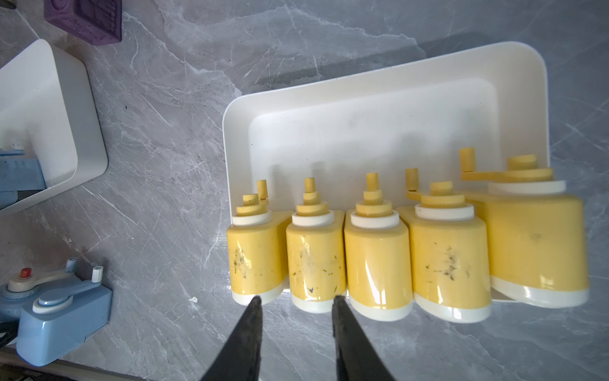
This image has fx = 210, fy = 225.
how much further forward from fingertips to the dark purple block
Around 271 mm forward.
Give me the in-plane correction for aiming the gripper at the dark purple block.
272 mm to the left and 145 mm up should do it.
